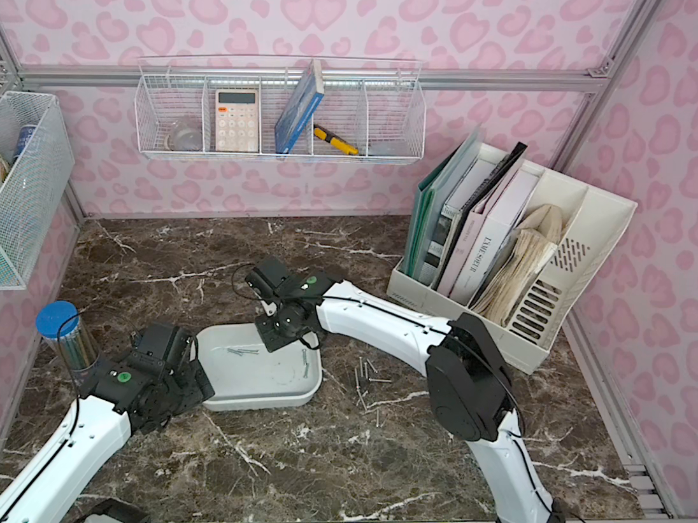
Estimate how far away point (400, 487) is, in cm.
81.7
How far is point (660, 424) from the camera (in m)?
0.879
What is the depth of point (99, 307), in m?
1.061
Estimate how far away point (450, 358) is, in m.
0.532
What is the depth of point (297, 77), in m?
0.951
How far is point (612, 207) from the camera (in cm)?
87.3
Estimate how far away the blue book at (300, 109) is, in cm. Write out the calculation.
True size ~ 19.8 cm
Endpoints: (277, 155), (323, 63)
Size in the image = sqrt((323 - 277)**2 + (155 - 63)**2) = 103 px
Focal length ~ 480 px
Distance from the camera = focal length * true size / size in the image = 480 * 19.8 / 103 = 92.3 cm
